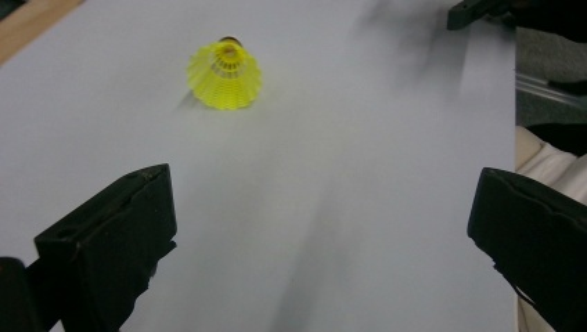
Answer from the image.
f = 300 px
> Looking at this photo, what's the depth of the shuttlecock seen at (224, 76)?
Roughly 10.6 in
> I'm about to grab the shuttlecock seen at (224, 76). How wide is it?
Roughly 2.5 in
